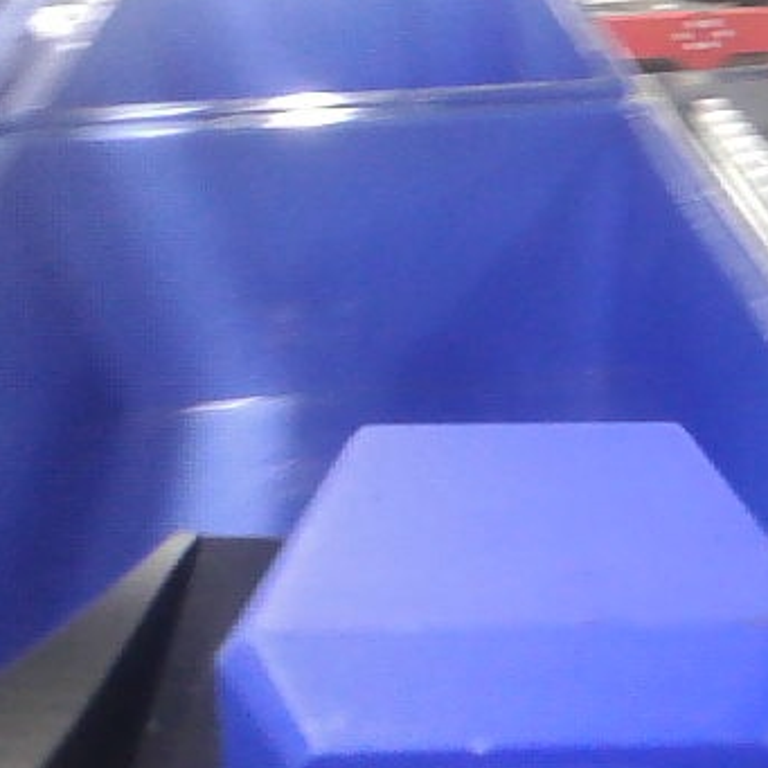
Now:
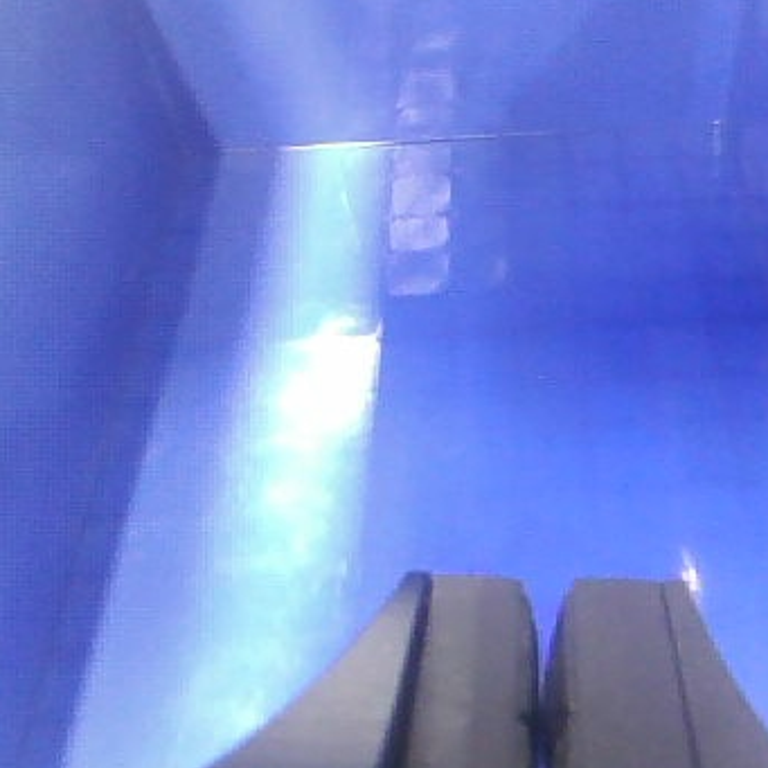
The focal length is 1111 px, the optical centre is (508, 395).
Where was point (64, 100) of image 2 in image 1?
out of view
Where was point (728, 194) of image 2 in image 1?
hidden
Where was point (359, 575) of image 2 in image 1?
out of view
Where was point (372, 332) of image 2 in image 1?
hidden
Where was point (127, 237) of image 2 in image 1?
[34, 484]
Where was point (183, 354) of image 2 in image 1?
[86, 598]
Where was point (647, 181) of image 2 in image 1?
[540, 422]
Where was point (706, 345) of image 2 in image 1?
hidden
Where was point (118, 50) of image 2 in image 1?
[37, 312]
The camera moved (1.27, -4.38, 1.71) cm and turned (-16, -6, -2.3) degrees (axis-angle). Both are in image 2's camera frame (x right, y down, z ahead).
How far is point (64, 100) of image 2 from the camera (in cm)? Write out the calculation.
Match in image 1: out of view, so can't triangulate
Depth ≈ 48.4 cm
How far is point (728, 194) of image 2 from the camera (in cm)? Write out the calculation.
Match in image 1: hidden, so can't triangulate
Depth ≈ 57.8 cm
